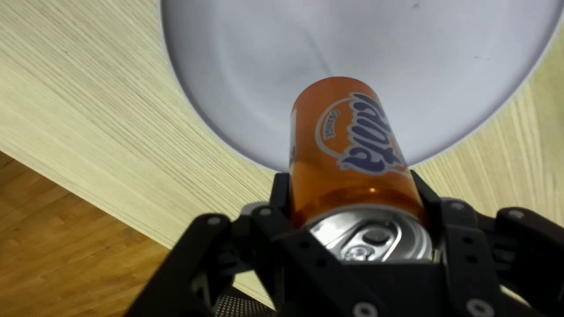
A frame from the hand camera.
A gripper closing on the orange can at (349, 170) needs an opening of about 52 mm.
